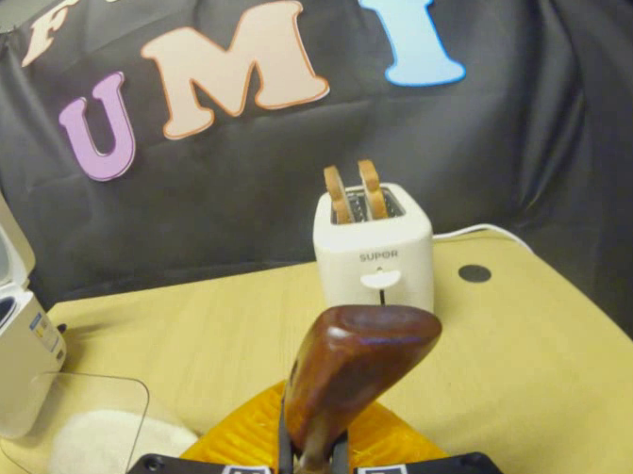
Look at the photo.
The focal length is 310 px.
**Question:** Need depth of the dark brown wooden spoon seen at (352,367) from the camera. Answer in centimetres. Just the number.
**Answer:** 6.7

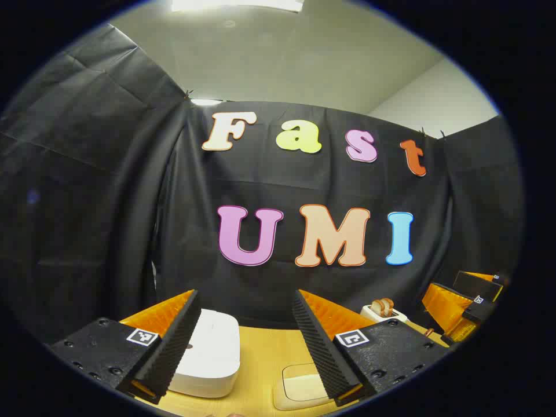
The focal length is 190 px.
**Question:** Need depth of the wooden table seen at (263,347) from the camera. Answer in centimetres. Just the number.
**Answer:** 48.7

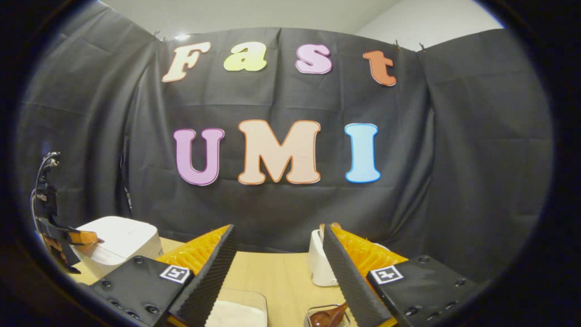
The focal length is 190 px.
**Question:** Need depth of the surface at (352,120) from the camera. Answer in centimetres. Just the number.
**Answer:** 87.1

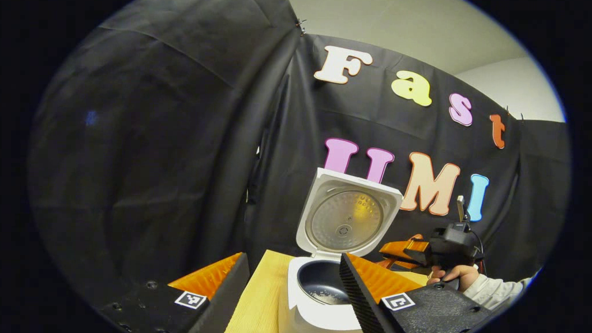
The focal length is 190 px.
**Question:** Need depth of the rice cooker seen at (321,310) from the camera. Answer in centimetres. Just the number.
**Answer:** 18.4

